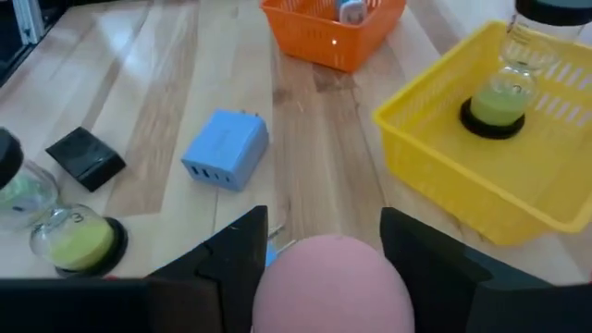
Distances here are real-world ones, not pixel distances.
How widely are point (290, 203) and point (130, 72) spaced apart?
26.3 centimetres

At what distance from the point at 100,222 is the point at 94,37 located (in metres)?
0.333

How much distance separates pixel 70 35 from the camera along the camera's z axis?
41.5cm

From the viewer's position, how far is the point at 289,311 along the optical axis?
0.071 meters

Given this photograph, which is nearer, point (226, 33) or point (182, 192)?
point (182, 192)

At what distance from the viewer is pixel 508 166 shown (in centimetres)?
21.6

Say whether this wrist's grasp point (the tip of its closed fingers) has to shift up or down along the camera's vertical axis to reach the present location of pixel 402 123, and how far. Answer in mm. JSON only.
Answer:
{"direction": "up", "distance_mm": 50}

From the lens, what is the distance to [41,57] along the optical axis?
38.4cm

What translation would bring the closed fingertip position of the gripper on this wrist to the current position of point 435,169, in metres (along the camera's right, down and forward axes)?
(0.069, -0.018, 0.063)

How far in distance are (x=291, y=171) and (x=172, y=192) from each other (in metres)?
0.094

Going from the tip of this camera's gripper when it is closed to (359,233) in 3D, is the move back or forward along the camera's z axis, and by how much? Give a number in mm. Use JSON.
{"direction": "forward", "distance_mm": 89}

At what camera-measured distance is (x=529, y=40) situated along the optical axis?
0.185 meters

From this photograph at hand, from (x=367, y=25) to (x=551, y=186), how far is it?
0.188 metres

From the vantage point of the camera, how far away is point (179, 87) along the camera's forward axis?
1.041 ft

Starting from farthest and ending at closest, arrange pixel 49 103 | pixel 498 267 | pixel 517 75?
pixel 49 103 > pixel 517 75 > pixel 498 267

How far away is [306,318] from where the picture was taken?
0.232 feet

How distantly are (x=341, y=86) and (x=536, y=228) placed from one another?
7.77 inches

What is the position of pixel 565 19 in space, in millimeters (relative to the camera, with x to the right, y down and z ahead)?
(146, -80, 161)

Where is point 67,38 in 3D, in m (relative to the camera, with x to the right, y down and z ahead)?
(-0.315, -0.179, 0.410)

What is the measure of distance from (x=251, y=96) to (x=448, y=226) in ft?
0.678

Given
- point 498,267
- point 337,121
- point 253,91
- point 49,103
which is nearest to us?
point 498,267

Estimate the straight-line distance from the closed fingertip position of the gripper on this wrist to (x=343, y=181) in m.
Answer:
0.118

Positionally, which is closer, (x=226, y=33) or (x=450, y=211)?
(x=450, y=211)

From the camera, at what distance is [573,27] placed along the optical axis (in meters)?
0.167

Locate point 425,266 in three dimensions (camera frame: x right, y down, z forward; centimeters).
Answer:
(3.3, 2.5, 7.5)

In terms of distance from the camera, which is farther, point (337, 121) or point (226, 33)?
point (226, 33)

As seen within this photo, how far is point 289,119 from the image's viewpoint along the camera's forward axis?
0.271 meters
